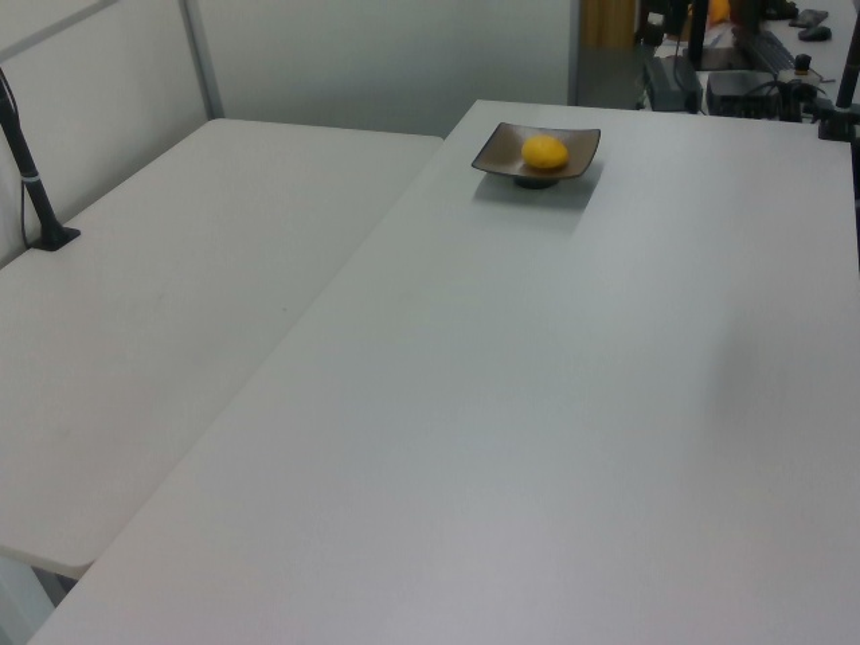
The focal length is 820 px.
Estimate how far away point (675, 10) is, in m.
1.043
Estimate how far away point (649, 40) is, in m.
0.980
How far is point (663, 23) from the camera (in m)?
0.969
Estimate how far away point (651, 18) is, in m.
0.967
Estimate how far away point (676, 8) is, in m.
1.042
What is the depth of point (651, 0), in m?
0.945
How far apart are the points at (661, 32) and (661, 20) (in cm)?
1.5
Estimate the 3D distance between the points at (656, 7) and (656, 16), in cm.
2.1
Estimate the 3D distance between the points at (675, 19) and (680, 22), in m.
0.008
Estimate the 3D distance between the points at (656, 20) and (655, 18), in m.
0.008
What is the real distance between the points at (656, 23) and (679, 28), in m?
0.100
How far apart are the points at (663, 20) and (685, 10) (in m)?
0.093
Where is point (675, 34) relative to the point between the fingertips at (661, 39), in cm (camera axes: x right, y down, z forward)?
2.6, -1.8, 3.1
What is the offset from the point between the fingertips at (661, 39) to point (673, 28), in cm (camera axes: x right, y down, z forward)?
2.4, -2.4, 2.9
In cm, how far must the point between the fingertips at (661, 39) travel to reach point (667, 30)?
4.5
